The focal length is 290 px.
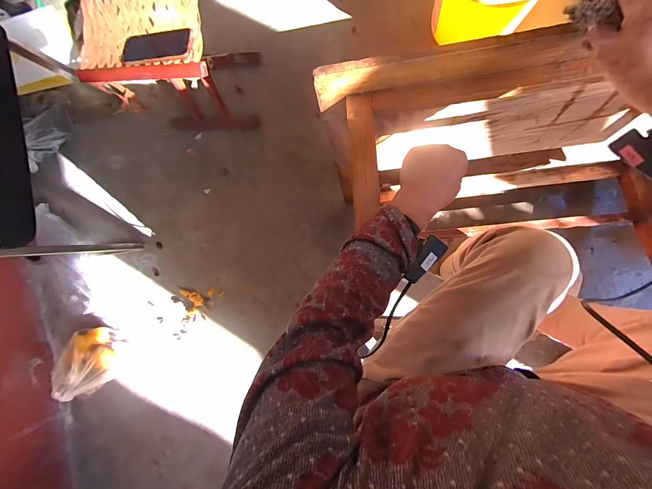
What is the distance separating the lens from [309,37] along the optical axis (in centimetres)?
91.2

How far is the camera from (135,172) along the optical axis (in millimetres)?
1017

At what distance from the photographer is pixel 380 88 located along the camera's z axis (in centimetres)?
44.5

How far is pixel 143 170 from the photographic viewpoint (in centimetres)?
102.6

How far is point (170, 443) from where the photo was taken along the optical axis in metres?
1.069

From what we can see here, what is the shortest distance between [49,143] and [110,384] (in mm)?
919

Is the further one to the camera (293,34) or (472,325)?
(293,34)

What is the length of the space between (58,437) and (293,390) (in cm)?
155.8

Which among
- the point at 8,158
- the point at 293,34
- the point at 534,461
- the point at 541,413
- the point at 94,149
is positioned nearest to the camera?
the point at 534,461

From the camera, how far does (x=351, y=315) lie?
30.7 centimetres

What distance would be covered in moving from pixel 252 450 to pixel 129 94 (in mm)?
939

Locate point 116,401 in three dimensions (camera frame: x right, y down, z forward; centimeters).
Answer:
(-78.8, 58.9, 107.2)

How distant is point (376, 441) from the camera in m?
0.235

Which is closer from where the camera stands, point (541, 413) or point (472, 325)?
point (541, 413)

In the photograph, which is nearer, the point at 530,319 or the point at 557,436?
the point at 557,436

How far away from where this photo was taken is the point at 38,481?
3.719 feet

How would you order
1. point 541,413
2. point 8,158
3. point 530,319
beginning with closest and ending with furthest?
1. point 541,413
2. point 530,319
3. point 8,158

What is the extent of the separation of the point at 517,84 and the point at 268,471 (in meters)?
0.555

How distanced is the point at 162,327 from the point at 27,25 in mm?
1049

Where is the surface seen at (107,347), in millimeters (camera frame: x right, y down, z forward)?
(-791, 372, 1033)

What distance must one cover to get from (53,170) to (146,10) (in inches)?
32.67

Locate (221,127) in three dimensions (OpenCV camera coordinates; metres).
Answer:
(-0.353, -0.397, 0.968)

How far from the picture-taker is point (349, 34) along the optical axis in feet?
2.944
